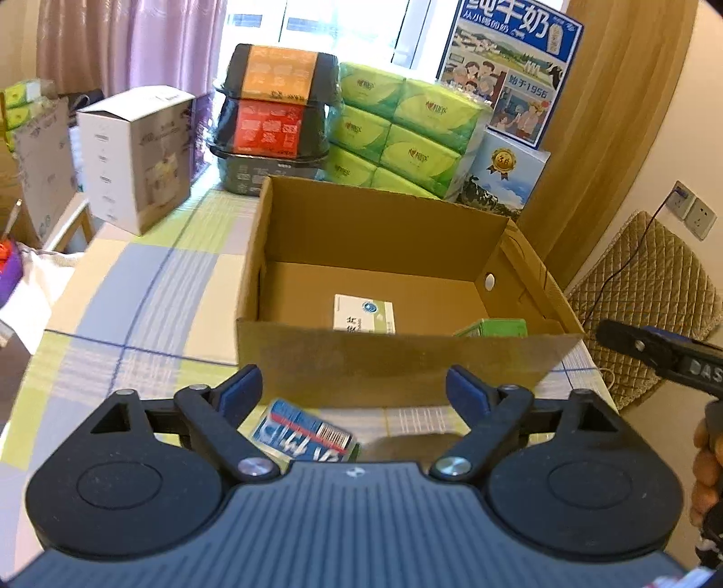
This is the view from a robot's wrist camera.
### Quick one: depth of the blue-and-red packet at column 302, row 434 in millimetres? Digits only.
264

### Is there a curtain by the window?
Yes

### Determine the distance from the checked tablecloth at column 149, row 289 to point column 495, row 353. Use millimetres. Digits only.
389

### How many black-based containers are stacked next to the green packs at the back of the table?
There are three containers in the stack.

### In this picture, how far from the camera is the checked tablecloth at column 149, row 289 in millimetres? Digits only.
358

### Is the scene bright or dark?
Bright

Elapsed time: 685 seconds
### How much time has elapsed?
The elapsed time is 685 seconds.

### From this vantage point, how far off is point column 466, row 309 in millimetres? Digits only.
476

